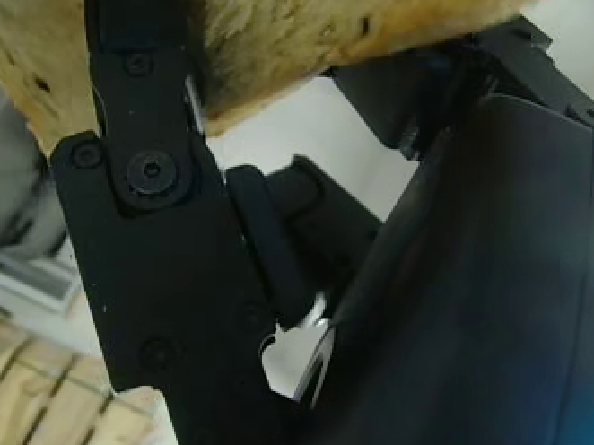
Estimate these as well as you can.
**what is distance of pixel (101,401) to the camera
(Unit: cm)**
333.2 centimetres

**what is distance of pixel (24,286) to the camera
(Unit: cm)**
323.6 centimetres

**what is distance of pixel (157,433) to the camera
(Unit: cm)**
343.1 centimetres

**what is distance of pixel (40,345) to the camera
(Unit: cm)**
341.5 centimetres

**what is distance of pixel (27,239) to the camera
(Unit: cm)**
384.5 centimetres

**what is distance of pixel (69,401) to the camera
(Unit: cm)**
328.9 centimetres

